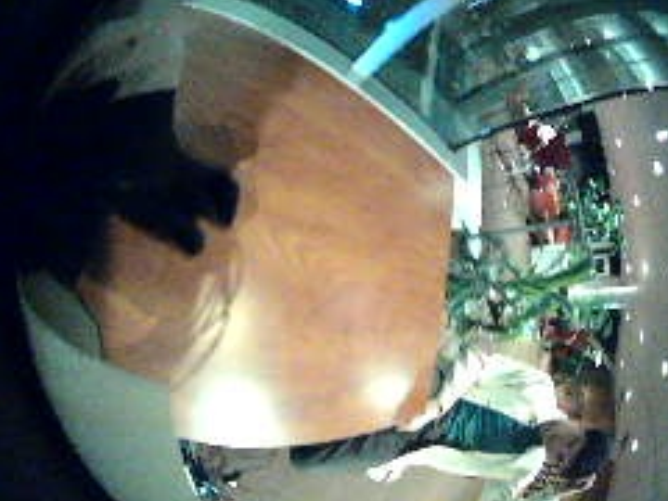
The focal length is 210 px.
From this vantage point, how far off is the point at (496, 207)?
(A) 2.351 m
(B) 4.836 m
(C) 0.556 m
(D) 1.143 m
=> A
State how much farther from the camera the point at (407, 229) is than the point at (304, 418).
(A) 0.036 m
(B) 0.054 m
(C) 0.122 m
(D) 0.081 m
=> C
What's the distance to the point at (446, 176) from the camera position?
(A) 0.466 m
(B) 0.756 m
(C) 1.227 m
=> A
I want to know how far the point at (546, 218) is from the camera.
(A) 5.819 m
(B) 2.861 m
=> B
